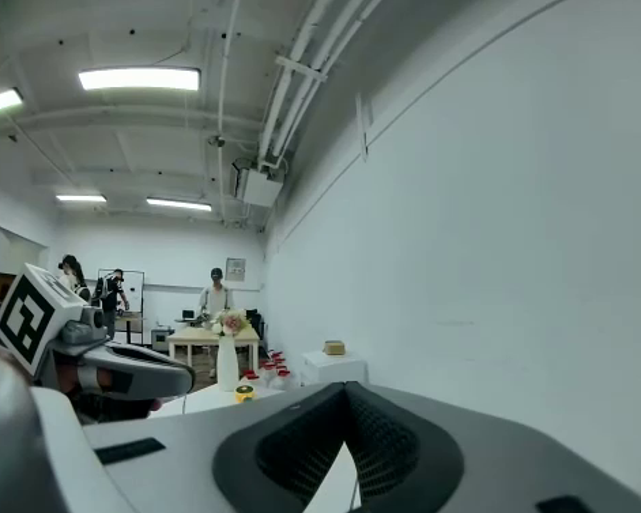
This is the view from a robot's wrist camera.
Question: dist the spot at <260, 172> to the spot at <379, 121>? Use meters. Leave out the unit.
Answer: 2.014

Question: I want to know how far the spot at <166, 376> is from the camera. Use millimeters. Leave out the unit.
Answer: 144

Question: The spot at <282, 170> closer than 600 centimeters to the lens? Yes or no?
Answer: Yes.

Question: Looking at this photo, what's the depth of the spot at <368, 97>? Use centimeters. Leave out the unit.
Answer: 145.0

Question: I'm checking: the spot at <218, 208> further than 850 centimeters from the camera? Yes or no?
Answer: No.

